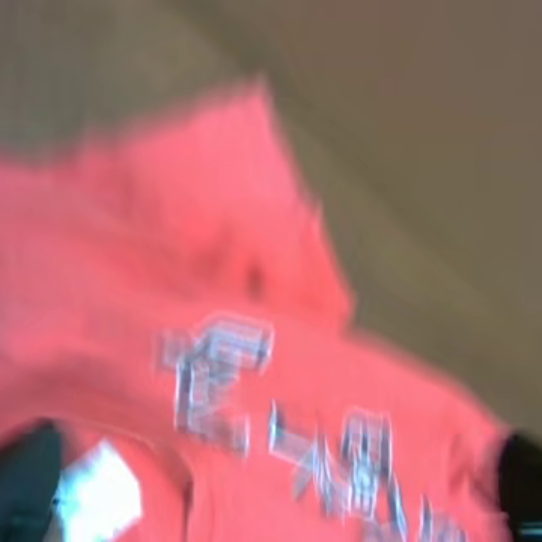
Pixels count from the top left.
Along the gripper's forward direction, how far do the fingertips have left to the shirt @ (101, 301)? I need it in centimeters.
14.9 centimeters
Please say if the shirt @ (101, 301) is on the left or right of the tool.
left
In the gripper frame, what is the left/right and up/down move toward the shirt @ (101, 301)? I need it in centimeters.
left: 9.4 centimeters / down: 5.3 centimeters
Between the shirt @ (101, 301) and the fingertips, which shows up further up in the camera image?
the shirt @ (101, 301)
